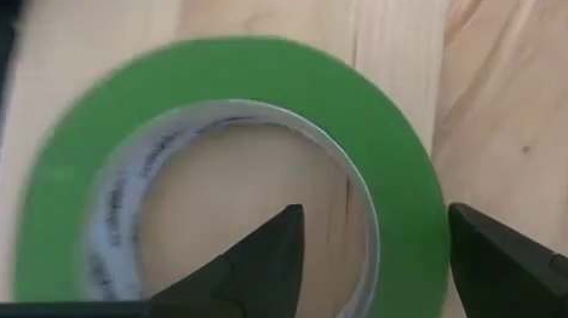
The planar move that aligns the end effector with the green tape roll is 33 mm to the left and 39 mm up.
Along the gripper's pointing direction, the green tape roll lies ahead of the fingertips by 10 mm.
